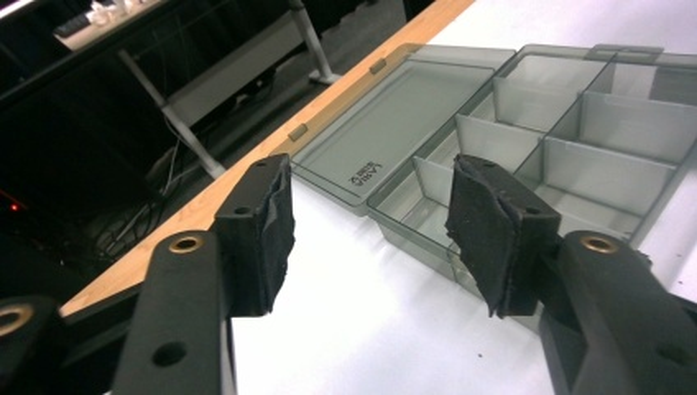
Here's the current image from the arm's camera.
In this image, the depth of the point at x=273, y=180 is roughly 94 mm.
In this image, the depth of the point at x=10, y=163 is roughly 1336 mm.
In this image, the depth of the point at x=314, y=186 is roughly 301 mm.
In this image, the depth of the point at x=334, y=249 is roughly 269 mm.
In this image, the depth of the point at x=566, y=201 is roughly 227 mm.
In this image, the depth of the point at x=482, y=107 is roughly 279 mm.
